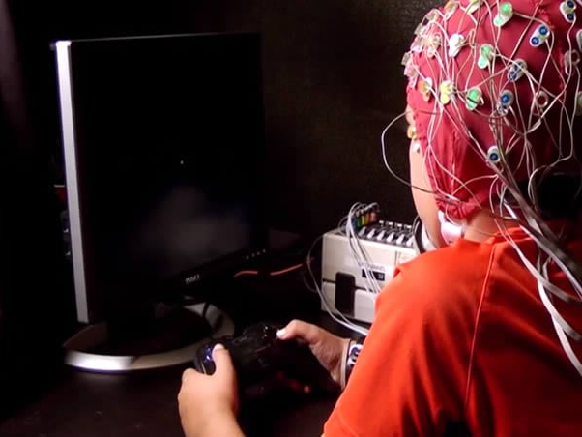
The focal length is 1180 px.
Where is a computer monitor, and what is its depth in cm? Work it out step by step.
Location: (160, 163)
Edge pixels: (140, 305), (178, 36)
Size in pixels = sqrt((178 - 140)**2 + (305 - 36)**2) = 272 px
Actual size ~ 32.0 cm
Distance from the camera = focal length * actual size / size in pixels = 1180 * 32.0 / 272 = 138.8 cm
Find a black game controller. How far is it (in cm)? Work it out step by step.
Location: (265, 361)
Edge pixels: (197, 351), (327, 372)
Size in pixels = sqrt((327 - 197)**2 + (372 - 351)**2) = 132 px
Actual size ~ 14.8 cm
Distance from the camera = focal length * actual size / size in pixels = 1180 * 14.8 / 132 = 132.3 cm
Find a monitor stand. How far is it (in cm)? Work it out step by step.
Location: (135, 352)
Edge pixels: (66, 360), (232, 323)
Size in pixels = sqrt((232 - 66)**2 + (360 - 323)**2) = 170 px
Actual size ~ 20.5 cm
Distance from the camera = focal length * actual size / size in pixels = 1180 * 20.5 / 170 = 142.3 cm
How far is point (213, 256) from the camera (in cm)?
149.0
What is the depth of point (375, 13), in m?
1.58
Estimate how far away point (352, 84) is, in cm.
163.2
